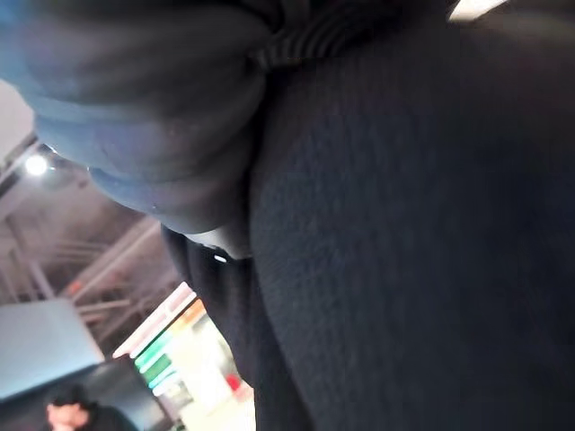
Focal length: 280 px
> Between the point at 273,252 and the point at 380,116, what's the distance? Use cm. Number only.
4.0
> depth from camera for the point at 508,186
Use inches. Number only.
2.2
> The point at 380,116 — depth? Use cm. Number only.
5.7
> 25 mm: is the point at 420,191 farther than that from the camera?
yes
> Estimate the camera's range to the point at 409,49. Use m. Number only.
0.061
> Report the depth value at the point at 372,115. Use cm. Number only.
5.7
